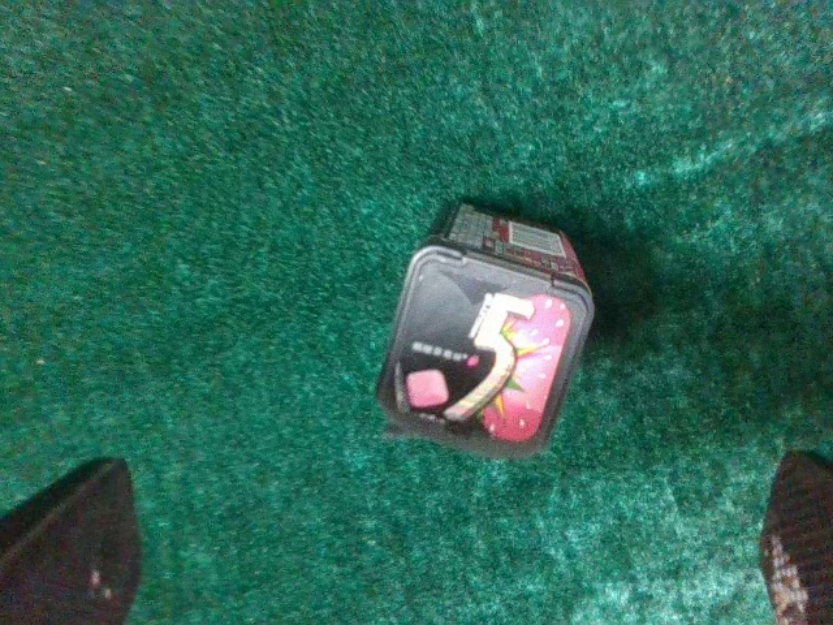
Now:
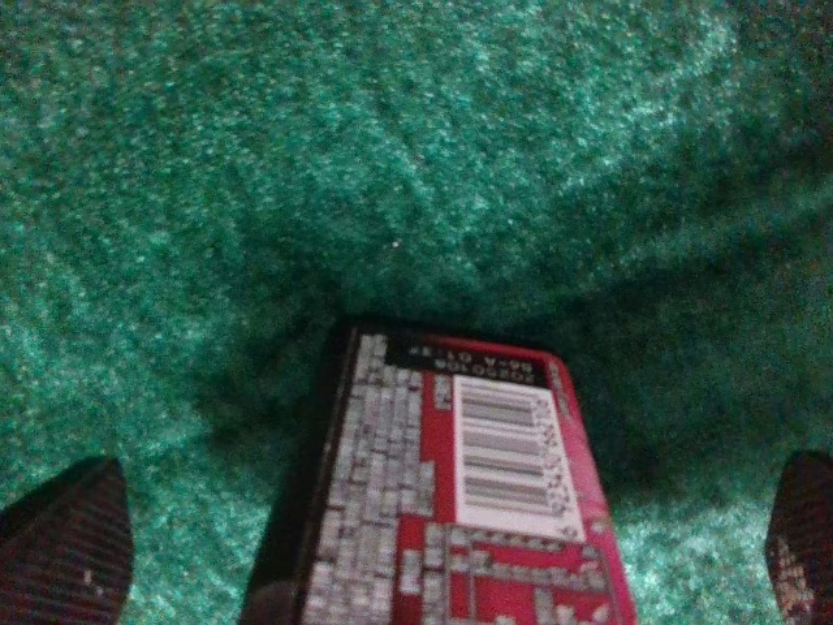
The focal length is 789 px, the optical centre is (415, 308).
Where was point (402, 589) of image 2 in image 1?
[486, 244]
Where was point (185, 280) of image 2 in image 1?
[365, 177]
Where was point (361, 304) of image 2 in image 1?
[458, 200]
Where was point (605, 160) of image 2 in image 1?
[598, 130]
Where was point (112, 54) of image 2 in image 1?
[354, 52]
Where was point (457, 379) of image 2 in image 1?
[510, 221]
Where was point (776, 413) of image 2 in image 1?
[689, 291]
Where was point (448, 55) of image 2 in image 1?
[521, 67]
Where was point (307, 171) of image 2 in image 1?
[441, 121]
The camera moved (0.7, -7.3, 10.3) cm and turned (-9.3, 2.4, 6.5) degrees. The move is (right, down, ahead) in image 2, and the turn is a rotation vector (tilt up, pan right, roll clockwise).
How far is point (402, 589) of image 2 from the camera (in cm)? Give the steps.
Same point in image 1: (486, 244)
Lens distortion: small
With the camera's turn undone = (486, 244) rotated by (9.3, -2.4, -6.5) degrees = (439, 107)
Shift in y = 107 - 589 = -482 px
Pixels from centre = 107 - 308 = -201 px
Depth = (focal length * move down - pixels from centre * move ahead) / shift = (789 * (-7.3) - (-201) * 10.3) / (-482) = (-5759.7 - (-2070.3)) / (-482) = -3689.4 / (-482) = 7.7 cm
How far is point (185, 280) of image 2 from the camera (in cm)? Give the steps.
Same point in image 1: (365, 177)
Lens distortion: small
With the camera's turn undone = (365, 177) rotated by (9.3, -2.4, -6.5) degrees = (306, 49)
Shift in y = 49 - 280 = -231 px
Pixels from centre = 49 - 308 = -259 px
Depth = (focal length * move down - pixels from centre * move ahead) / shift = (789 * (-7.3) - (-259) * 10.3) / (-231) = (-5759.7 - (-2667.7)) / (-231) = -3092 / (-231) = 13.4 cm
